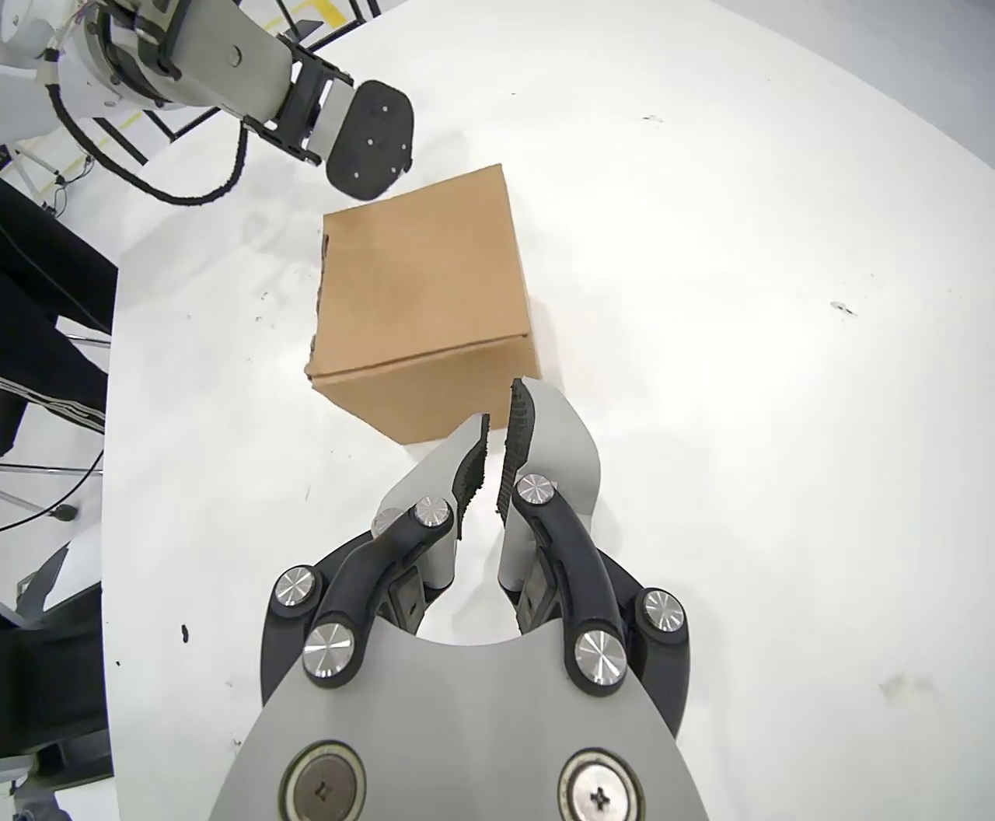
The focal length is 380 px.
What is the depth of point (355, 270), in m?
0.152
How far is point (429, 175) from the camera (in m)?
0.282
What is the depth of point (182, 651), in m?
0.189
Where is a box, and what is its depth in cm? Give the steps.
Position in the image: (423, 340)
Edges: (317, 330), (524, 291)
Size in pixels = sqrt((524 - 317)**2 + (330 - 291)**2) = 211 px
Physical size ~ 7.9 cm
Distance from the camera = focal length * physical size / size in pixels = 380 * 7.9 / 211 = 14.2 cm
